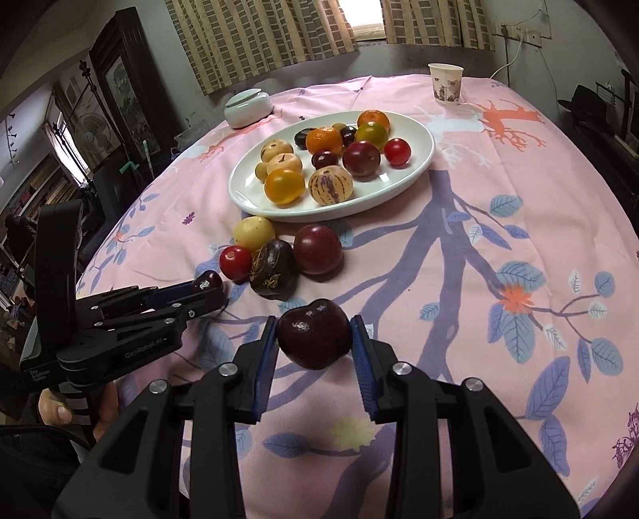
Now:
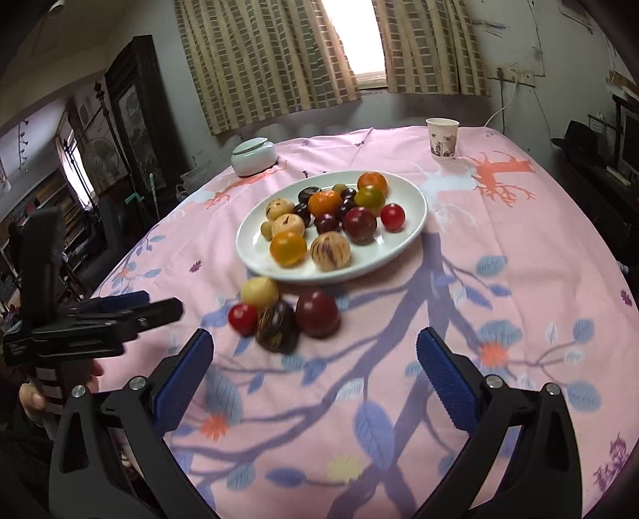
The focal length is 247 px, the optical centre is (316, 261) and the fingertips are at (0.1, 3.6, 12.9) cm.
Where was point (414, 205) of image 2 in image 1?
[419, 141]
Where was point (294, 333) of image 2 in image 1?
[292, 275]
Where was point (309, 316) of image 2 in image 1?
[309, 251]
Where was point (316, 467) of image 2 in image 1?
[321, 432]
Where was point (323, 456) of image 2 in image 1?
[329, 418]
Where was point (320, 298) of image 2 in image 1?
[321, 233]
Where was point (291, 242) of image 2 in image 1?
[287, 178]
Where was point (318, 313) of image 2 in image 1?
[319, 247]
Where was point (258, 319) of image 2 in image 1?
[252, 262]
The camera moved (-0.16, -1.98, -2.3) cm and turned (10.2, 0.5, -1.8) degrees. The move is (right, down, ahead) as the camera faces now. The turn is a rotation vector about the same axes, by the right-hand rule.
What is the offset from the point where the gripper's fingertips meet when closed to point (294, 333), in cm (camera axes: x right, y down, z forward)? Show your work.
In image 1: (292, 275)
Lens distortion: too large to triangulate
Depth by eye ≈ 20.5 cm
Right of the camera ≈ -1.9 cm
Down from the camera ≈ 6.2 cm
From the fingertips = (right, down, depth) − fingertips = (-1.9, 6.2, 20.5) − (0.1, 3.6, 12.9) = (-2.0, 2.6, 7.6) cm
Between the fingers? no
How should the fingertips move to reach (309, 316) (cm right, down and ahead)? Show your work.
In image 1: (309, 251)
Lens distortion: too large to triangulate
Depth by eye ≈ 19.7 cm
Right of the camera = (x − centre x) × depth / focal length = (309 − 316) × 19.7 / 247 = -0.6 cm
Down from the camera = (y − centre y) × depth / focal length = (316 − 261) × 19.7 / 247 = 4.4 cm
From the fingertips = (right, down, depth) − fingertips = (-0.6, 4.4, 19.7) − (0.1, 3.6, 12.9) = (-0.7, 0.8, 6.8) cm
Between the fingers? no
